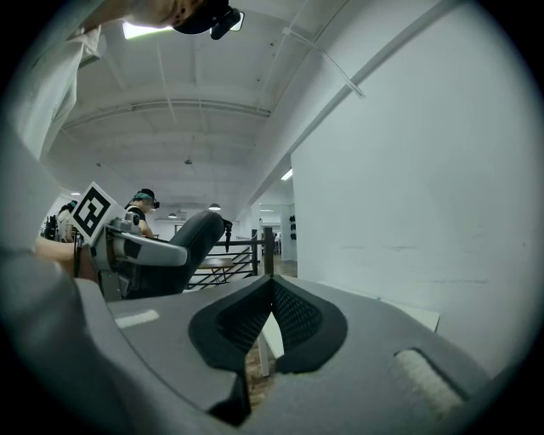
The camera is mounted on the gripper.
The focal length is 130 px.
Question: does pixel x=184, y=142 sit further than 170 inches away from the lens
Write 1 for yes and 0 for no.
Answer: 0

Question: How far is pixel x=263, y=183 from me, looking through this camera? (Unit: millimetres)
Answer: About 2429 millimetres.

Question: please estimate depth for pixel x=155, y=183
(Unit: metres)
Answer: Looks like 4.580 metres.

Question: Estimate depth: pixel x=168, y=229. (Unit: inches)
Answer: Close to 212.5 inches.

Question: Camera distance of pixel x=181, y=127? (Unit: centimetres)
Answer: About 223.7 centimetres from the camera.

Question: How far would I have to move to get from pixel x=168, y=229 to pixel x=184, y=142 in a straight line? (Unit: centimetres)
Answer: That's roughly 471.3 centimetres.

